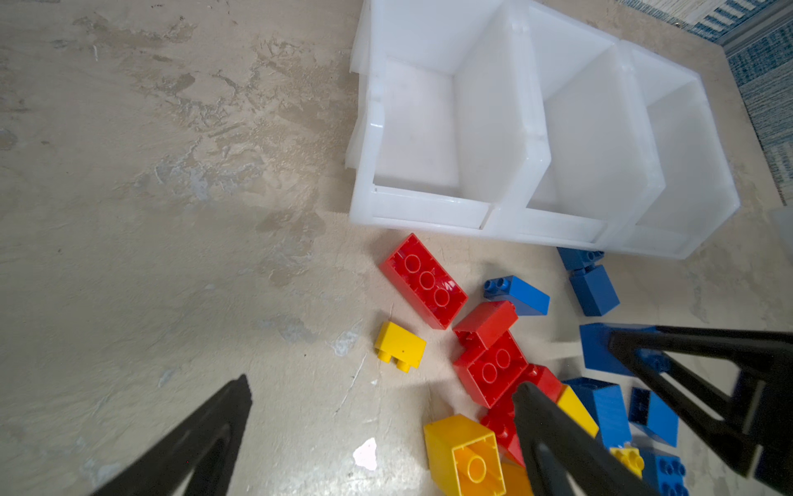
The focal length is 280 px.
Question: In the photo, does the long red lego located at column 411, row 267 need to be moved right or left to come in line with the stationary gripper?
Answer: left

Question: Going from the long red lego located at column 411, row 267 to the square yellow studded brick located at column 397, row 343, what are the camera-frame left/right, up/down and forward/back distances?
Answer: left 11 millimetres / down 49 millimetres / back 16 millimetres

